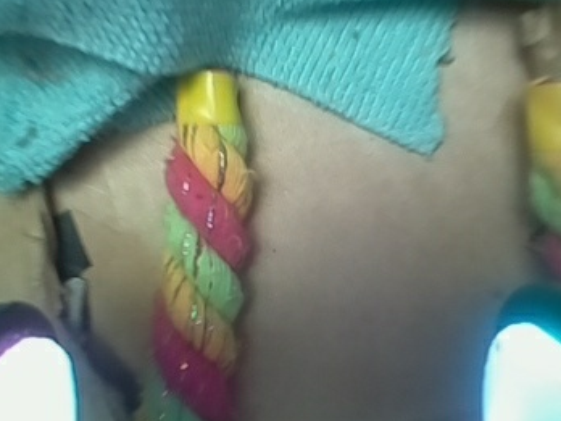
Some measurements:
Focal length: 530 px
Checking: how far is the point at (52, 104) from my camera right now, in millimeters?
96 millimeters
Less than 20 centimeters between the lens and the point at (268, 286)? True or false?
True
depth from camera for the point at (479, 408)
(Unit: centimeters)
10.9 centimeters
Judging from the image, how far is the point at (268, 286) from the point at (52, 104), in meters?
0.056 meters
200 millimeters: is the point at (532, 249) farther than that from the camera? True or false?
False
